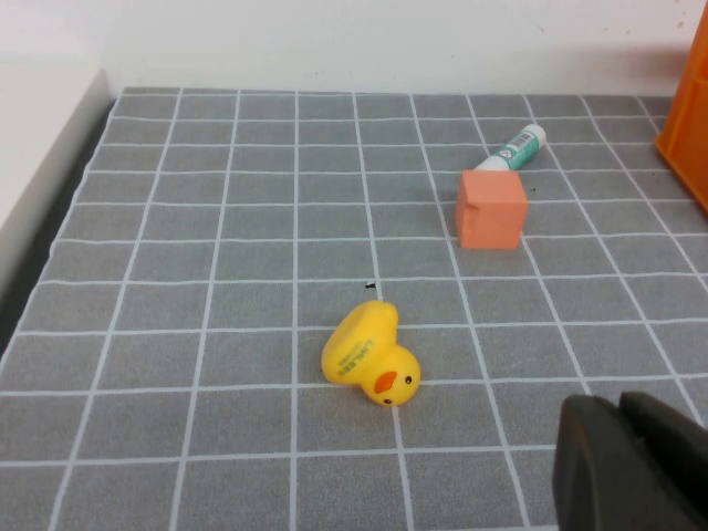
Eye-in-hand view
Q1. What depth would a depth sensor at the camera report for the spot at pixel (673, 189)? In millimeters, please. Just the number.
A1. 488

Q2. Work out how far the yellow duck located at (370, 354) is from the camera's viewpoint. In millimeters, please. Just the number.
A2. 308

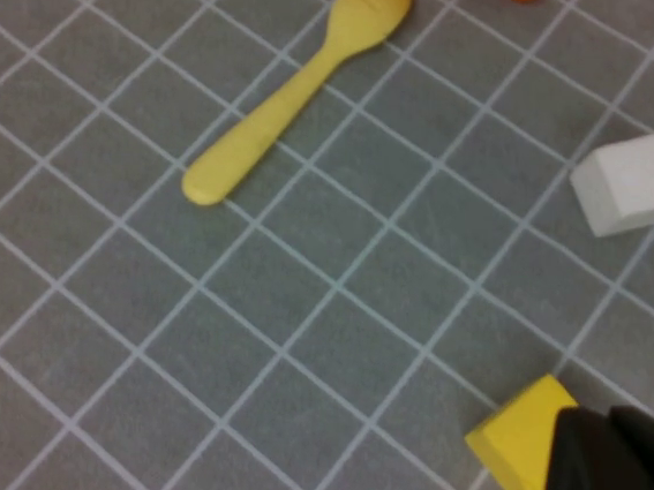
Q3. What depth would a depth sensor at the camera report for the yellow spoon located at (293, 96)? In millimeters, please. Just the number.
A3. 342

Q4. Work out how far the spot at pixel (366, 298) is from the camera's viewpoint. In millimeters, please. Just the number.
A4. 313

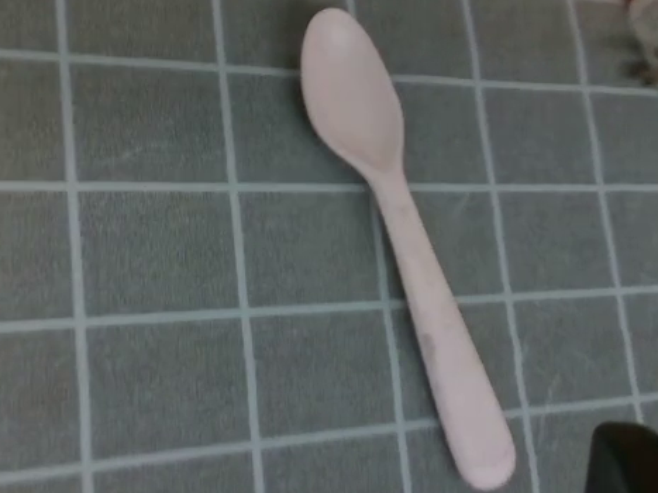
Q5. What depth would a depth sensor at the camera report for the pale pink spoon located at (402, 238)? In millimeters, please. Just the number.
A5. 281

Q6. Work out how far the spot at pixel (507, 69) is from the camera's viewpoint. In millimeters, please. Just the number.
A6. 333

